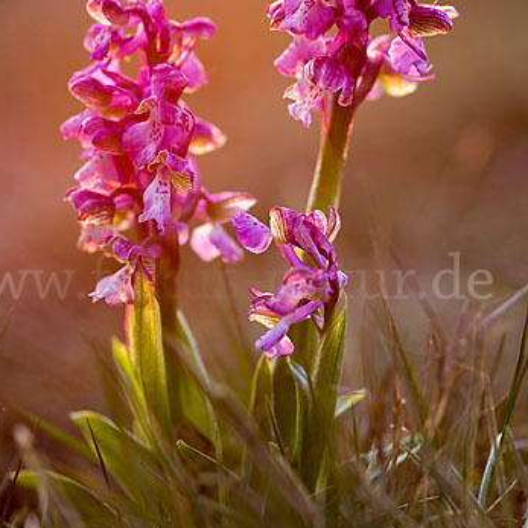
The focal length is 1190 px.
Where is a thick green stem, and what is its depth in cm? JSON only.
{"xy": [330, 159], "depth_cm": 24.0}
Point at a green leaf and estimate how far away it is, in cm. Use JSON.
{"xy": [323, 402], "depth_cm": 22.6}
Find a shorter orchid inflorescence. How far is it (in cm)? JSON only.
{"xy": [143, 148], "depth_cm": 23.3}
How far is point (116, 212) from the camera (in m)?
0.246
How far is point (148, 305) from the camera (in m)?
0.235
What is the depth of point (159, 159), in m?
0.233
